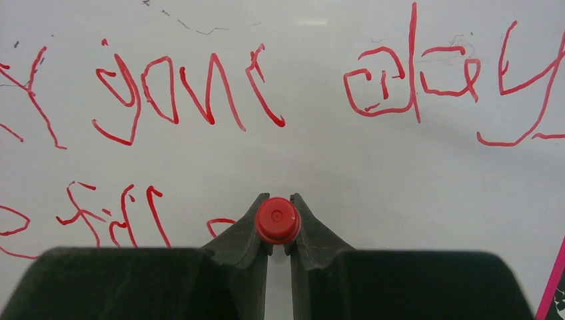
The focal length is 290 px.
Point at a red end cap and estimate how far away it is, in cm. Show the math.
Location: (277, 218)
Edges: (277, 197), (277, 244)
Size in pixels = 244 − 197 = 47 px
Physical size ≈ 1.7 cm
Depth = focal length × physical size / size in pixels = 290 × 1.7 / 47 = 10.5 cm
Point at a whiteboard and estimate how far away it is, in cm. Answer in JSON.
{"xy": [422, 169], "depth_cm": 16.0}
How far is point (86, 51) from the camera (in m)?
0.148
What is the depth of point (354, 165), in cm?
16.2
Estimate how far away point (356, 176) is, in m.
0.164
